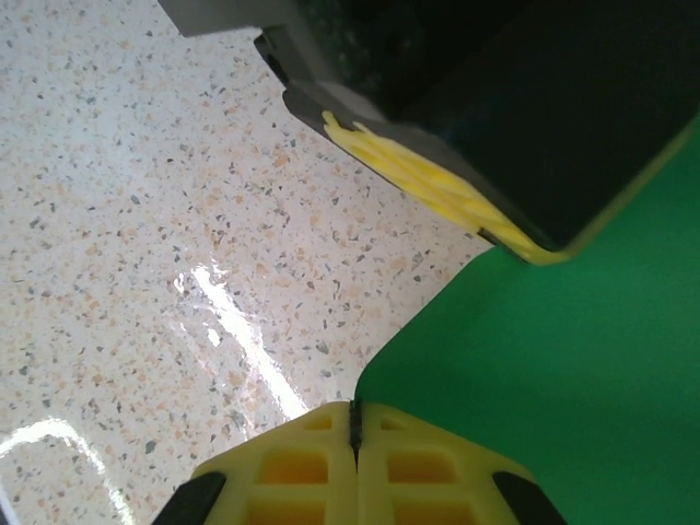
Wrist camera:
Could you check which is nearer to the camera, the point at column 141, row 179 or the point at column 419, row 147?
Of the point at column 141, row 179 and the point at column 419, row 147, the one in front from the camera's view is the point at column 419, row 147.
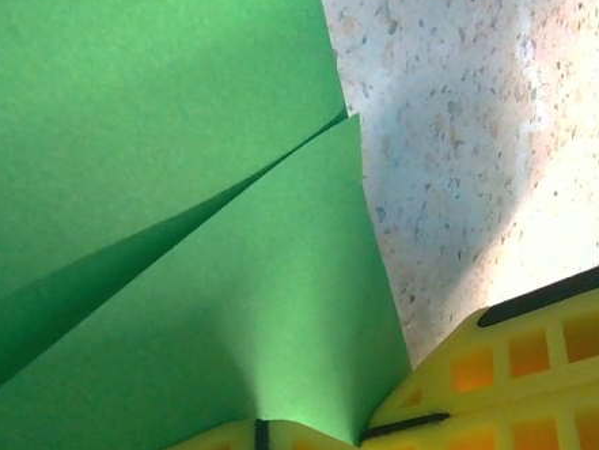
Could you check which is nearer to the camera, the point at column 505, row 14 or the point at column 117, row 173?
Of the point at column 505, row 14 and the point at column 117, row 173, the one in front from the camera's view is the point at column 117, row 173.
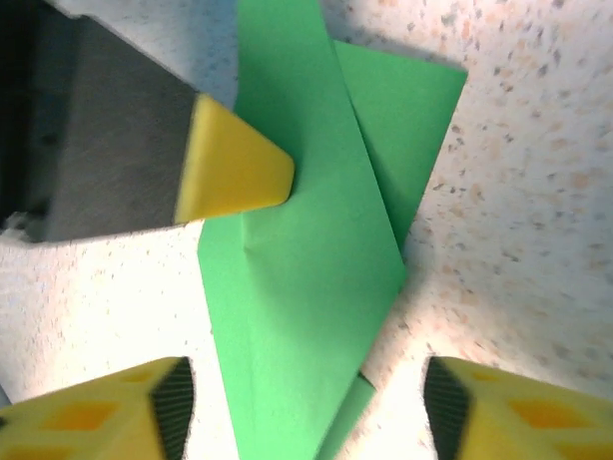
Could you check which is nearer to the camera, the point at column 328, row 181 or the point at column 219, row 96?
Of the point at column 328, row 181 and the point at column 219, row 96, the one in front from the camera's view is the point at column 328, row 181.
